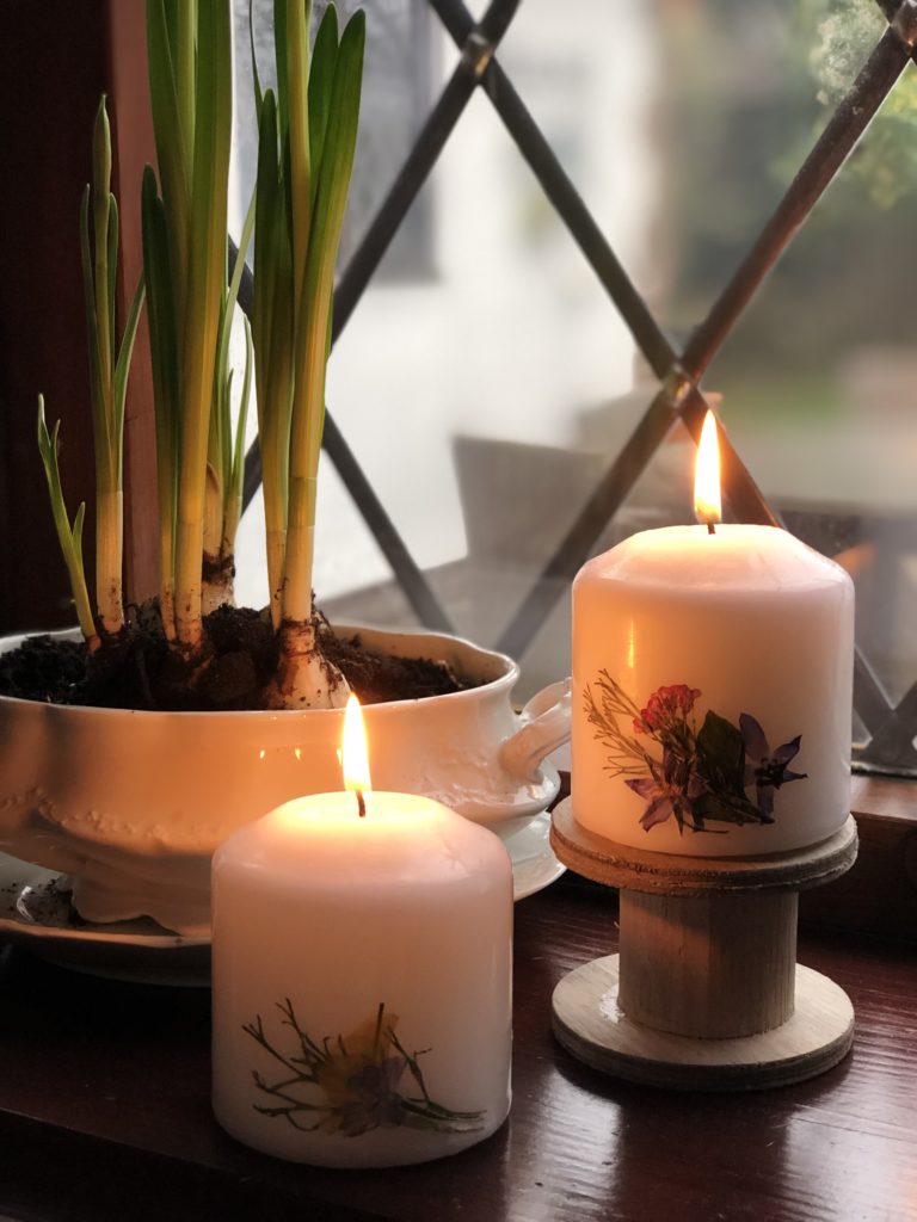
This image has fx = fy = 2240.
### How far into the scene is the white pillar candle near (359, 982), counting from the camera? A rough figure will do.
53 cm

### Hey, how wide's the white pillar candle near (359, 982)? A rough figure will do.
7 cm

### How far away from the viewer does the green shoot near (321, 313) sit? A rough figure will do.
62 cm

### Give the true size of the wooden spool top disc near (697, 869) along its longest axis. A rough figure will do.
7 cm

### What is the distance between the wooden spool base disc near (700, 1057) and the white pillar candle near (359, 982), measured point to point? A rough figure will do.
10 cm

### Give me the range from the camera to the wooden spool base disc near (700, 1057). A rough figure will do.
57 cm

